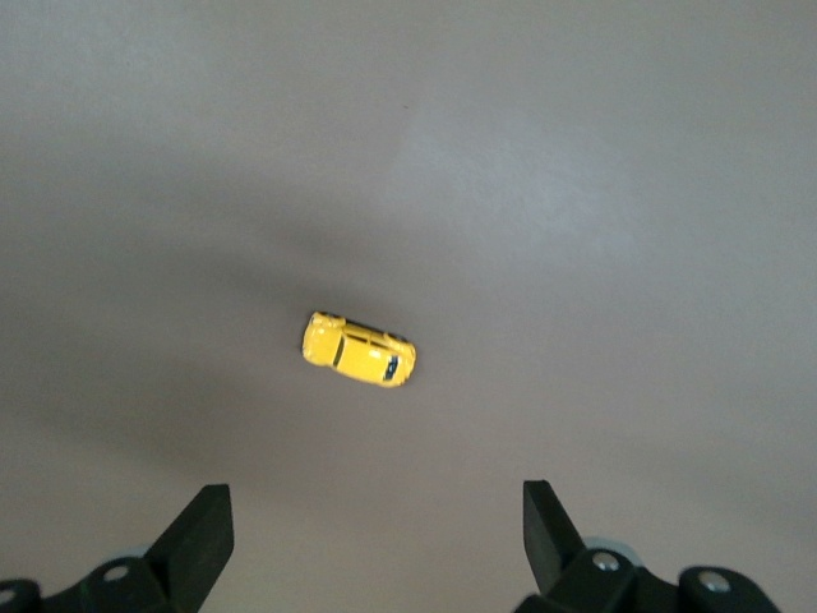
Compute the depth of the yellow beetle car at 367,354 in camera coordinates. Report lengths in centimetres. 44.3 cm
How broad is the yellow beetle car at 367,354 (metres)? 0.049 m
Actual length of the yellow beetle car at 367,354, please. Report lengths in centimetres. 10.5 cm
